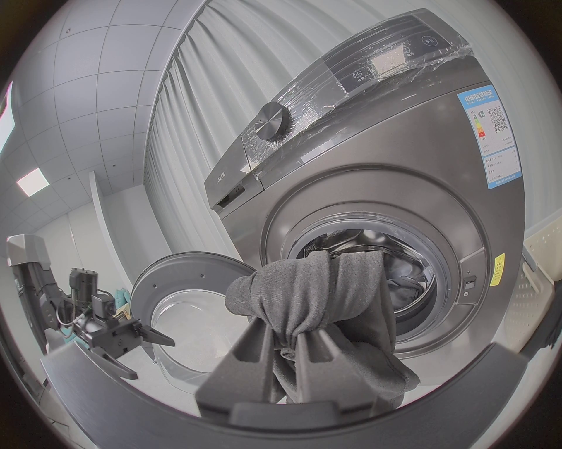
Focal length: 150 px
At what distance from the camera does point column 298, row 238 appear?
around 0.287 metres
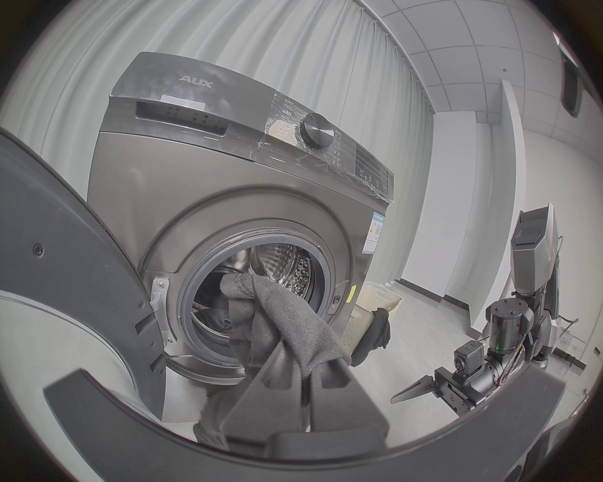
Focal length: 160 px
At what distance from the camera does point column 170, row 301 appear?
around 0.199 metres
